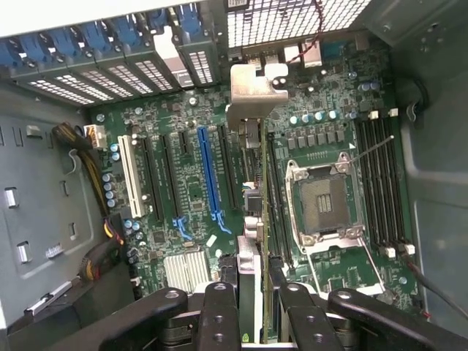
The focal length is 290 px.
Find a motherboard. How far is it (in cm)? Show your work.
Pixel: (183, 177)
Endpoints: (123, 218), (404, 172)
Size in pixels = sqrt((404 - 123)**2 + (218 - 172)**2) = 285 px
Real size ~ 30.5 cm
Distance from the camera = focal length * real size / size in pixels = 290 * 30.5 / 285 = 31.0 cm
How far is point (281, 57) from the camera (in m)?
0.28
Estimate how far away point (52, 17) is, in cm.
15.2
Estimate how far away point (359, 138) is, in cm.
30.2
